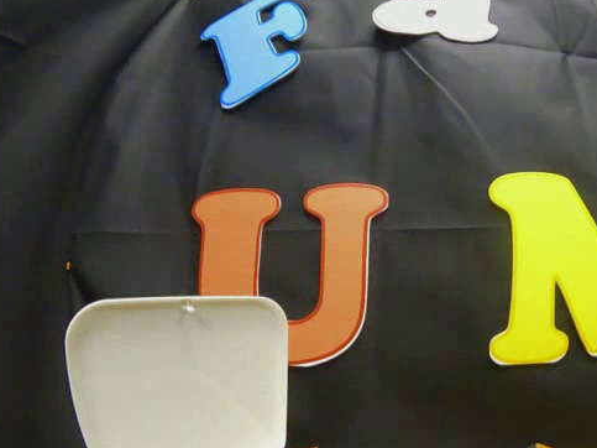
What is the depth value of the spot at pixel (283, 37)? Answer in a sentence.
Answer:
Measured from the camera, the spot at pixel (283, 37) is 0.686 m away.
depth of the spot at pixel (576, 150)
Answer in a sentence.
Answer:
Relative to the camera, the spot at pixel (576, 150) sits at a depth of 0.471 m.
Which object lies further away from the lens, the spot at pixel (284, 433) or the spot at pixel (588, 53)? Answer in a sentence.
Answer:
Between the spot at pixel (284, 433) and the spot at pixel (588, 53), the more distant from the lens is the spot at pixel (588, 53).
depth of the spot at pixel (298, 229)
Answer in a sentence.
Answer:
The camera sees the spot at pixel (298, 229) at a depth of 0.590 m.
